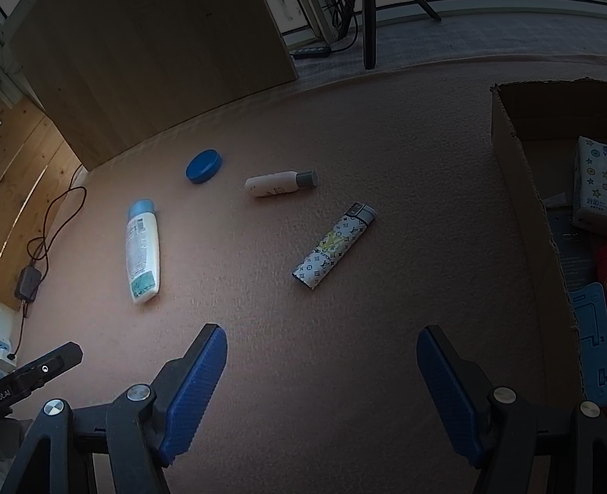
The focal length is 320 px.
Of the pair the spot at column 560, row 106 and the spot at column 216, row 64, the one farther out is the spot at column 216, row 64.
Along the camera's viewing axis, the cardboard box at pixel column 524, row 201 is 18 centimetres out.
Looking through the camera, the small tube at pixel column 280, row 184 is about 30 centimetres away.
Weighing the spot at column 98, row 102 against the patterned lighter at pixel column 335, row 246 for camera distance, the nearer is the patterned lighter at pixel column 335, row 246.
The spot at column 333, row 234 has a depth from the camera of 26 centimetres.
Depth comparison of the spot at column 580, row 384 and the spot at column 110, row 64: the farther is the spot at column 110, row 64.
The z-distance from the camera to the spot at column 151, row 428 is 6 centimetres.
